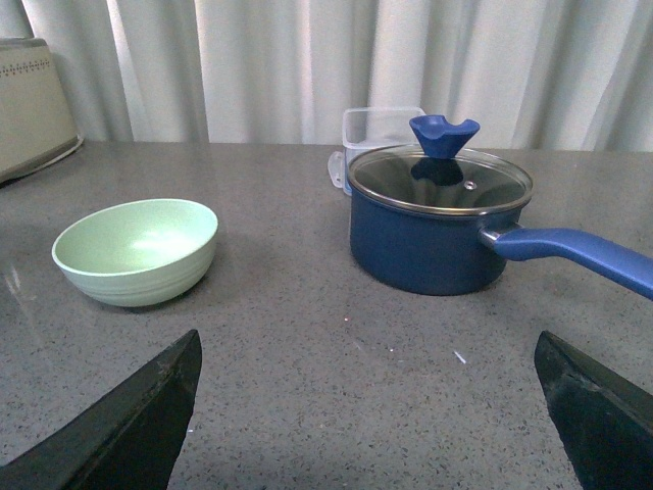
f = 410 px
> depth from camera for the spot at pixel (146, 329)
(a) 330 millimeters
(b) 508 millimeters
(a)
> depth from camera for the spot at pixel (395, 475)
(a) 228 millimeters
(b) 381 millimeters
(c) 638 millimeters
(a)
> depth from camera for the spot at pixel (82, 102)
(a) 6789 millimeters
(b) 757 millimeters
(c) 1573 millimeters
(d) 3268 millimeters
(b)
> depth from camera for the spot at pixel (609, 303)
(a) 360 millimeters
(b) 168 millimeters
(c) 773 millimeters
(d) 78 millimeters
(a)
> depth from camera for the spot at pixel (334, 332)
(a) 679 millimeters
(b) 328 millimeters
(b)
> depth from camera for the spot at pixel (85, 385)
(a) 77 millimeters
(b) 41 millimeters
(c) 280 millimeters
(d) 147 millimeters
(c)
